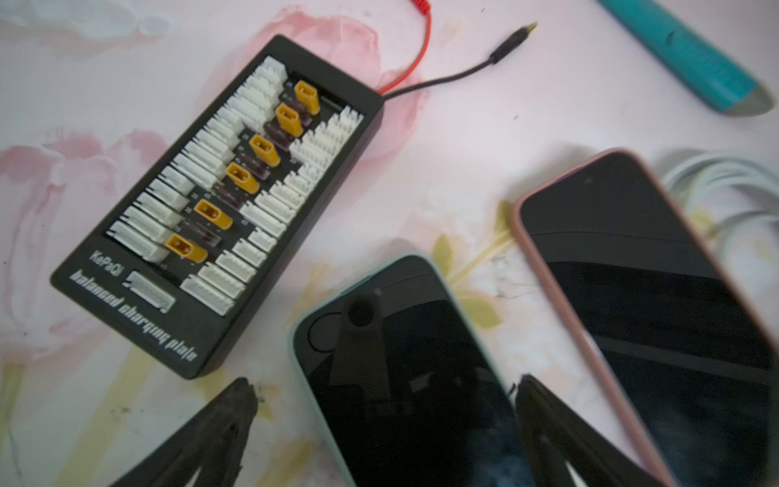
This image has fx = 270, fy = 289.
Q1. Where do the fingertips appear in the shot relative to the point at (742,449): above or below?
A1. Above.

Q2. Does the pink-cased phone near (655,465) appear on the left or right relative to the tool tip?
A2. Right.

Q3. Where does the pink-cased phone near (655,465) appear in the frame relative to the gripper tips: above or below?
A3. Below.

